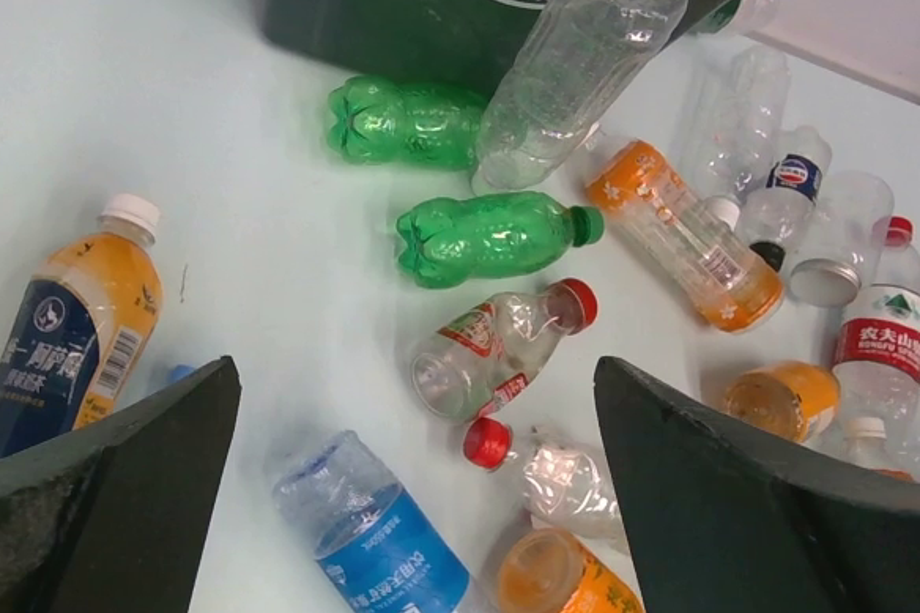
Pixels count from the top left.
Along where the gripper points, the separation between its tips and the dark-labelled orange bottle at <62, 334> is 9 centimetres.
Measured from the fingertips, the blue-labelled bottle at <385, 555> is 20 centimetres away.
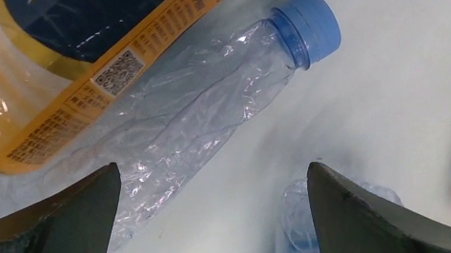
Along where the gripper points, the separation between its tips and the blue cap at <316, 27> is 6 centimetres.
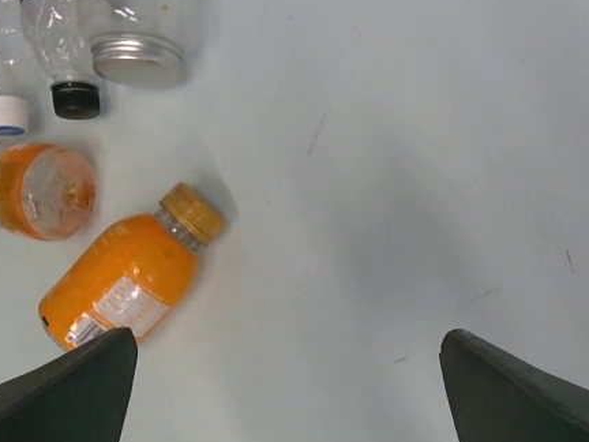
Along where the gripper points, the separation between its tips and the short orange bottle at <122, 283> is 11 centimetres.
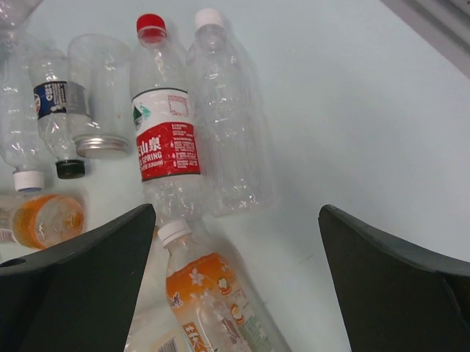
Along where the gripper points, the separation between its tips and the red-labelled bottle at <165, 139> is 11 centimetres.
